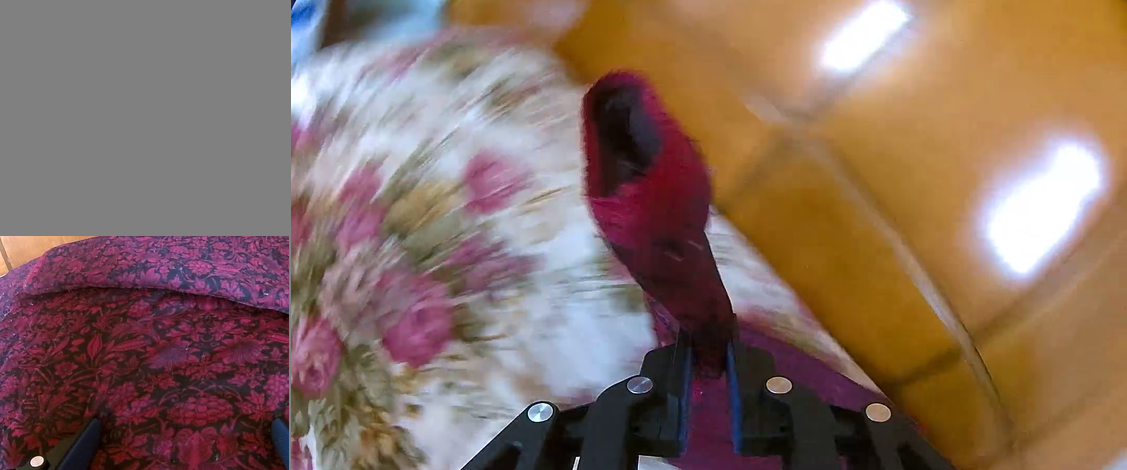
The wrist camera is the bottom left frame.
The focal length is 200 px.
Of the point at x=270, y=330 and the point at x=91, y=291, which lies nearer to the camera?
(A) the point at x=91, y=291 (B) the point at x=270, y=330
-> (B) the point at x=270, y=330
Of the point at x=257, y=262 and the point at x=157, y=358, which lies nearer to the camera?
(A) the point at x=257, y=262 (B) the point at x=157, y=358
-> (B) the point at x=157, y=358
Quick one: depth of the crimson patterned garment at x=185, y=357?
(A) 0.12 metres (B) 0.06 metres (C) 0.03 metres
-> (A) 0.12 metres
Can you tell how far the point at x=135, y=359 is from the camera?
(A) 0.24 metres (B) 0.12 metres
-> (B) 0.12 metres
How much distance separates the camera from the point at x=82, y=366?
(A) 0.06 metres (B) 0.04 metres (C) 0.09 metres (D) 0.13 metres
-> (D) 0.13 metres
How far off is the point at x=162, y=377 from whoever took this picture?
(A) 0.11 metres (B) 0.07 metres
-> (A) 0.11 metres
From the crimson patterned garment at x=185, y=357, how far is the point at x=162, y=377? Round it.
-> 0.02 metres
